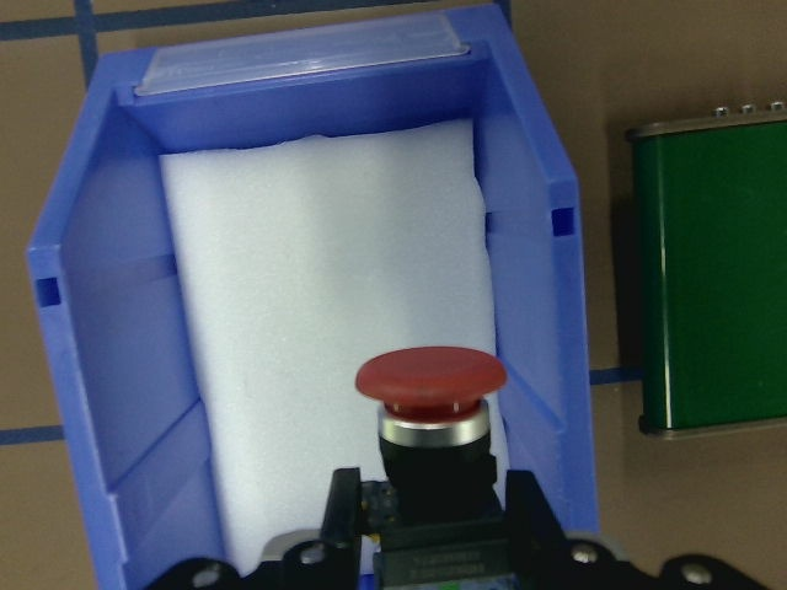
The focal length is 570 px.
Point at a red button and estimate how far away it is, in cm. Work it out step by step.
Pixel: (427, 384)
Opposite edges: (355, 384), (503, 384)
Apparent size = 503 - 355 = 148 px
True size: about 3.7 cm
Distance = focal length * true size / apparent size = 570 * 3.7 / 148 = 14.2 cm
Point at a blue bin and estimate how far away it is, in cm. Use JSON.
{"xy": [102, 258], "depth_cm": 24.1}
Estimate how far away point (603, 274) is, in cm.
35.5
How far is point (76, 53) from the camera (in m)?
0.324
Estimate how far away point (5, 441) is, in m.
0.355
